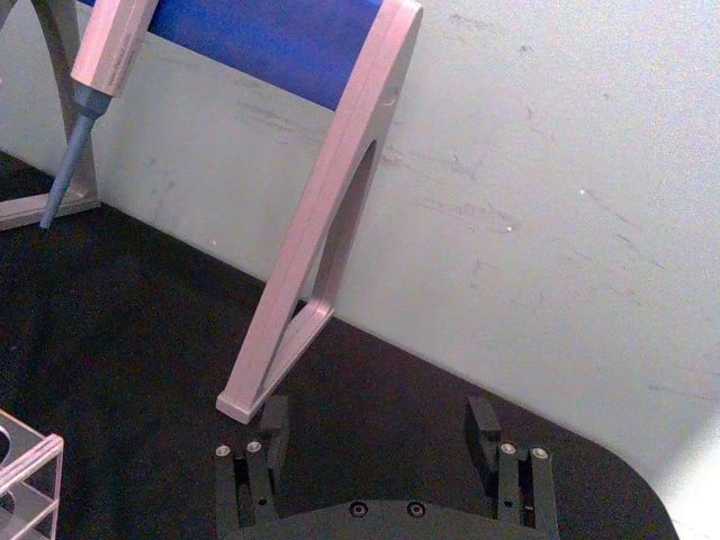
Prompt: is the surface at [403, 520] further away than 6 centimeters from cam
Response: yes

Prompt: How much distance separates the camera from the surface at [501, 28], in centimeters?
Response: 33.2 centimeters

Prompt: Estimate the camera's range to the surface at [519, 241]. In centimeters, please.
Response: 38.5 centimeters

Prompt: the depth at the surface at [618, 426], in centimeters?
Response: 41.8 centimeters

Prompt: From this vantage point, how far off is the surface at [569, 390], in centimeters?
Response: 41.8 centimeters

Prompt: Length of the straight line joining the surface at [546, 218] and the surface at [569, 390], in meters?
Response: 0.170 meters

